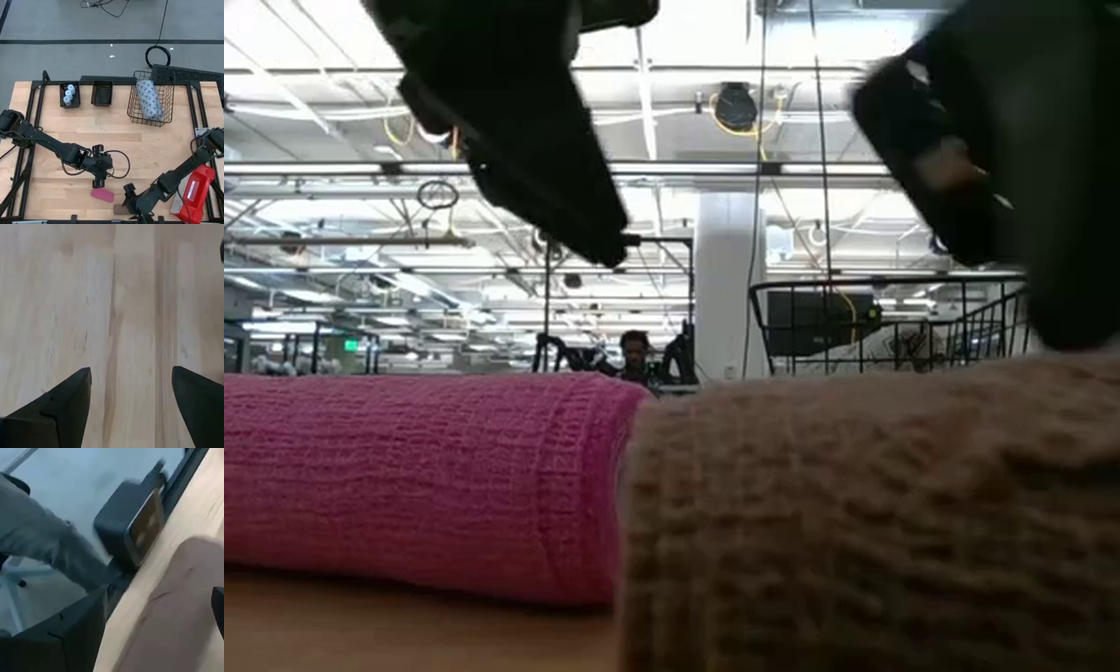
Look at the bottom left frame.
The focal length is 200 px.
To line up with the dark box at [133, 522], the gripper must shift left.
The lateral and vertical move bringing the gripper in line with the brown block at [179, 597] is 1.6 cm right and 1.5 cm down.
The remaining forward travel before the fingers are even with the dark box at [133, 522] is 2.9 cm.
In the gripper's frame, the dark box at [133, 522] sits relative to its pointing line, up or down, at 3.5 cm up.
